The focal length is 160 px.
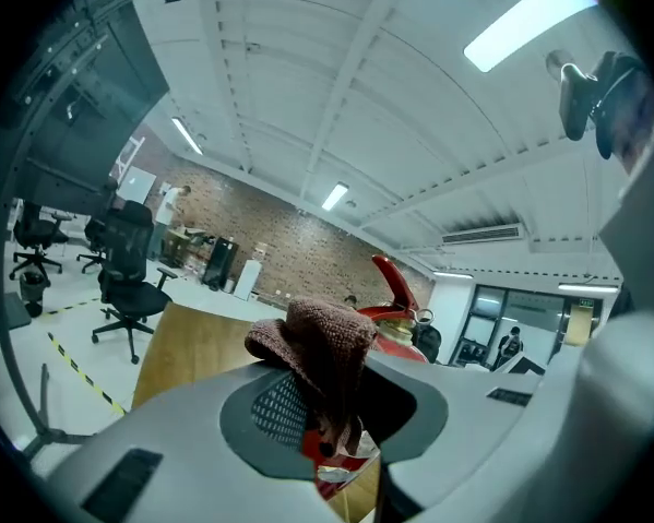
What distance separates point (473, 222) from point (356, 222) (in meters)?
2.695

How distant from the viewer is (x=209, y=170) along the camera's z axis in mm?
3192

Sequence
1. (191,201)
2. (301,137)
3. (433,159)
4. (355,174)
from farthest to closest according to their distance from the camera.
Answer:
(191,201) > (355,174) > (301,137) > (433,159)

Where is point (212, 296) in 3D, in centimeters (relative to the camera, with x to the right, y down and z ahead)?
(-204.0, 62.2, 257.3)

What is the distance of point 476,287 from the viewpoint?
3750 mm

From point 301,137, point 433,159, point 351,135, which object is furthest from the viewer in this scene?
point 301,137

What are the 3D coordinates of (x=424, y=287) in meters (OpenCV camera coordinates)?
(3.116, 0.844, 4.796)

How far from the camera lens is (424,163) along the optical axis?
5.595ft

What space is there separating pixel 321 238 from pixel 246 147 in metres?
2.632

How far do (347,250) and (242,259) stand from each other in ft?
8.374

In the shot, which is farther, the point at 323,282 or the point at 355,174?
the point at 323,282

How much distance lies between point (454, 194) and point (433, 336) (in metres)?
1.770

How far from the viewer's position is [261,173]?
3.598 meters

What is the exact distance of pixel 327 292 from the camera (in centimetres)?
407.0

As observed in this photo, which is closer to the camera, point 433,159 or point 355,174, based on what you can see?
point 433,159

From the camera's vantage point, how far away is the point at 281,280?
146.38 inches

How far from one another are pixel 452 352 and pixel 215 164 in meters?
7.912

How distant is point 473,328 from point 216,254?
6.556 meters

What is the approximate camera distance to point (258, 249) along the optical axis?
140.16 inches

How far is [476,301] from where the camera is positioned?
11.911 ft

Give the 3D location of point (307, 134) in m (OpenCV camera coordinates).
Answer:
(-0.292, -1.851, 2.055)

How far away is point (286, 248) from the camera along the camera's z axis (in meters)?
3.778
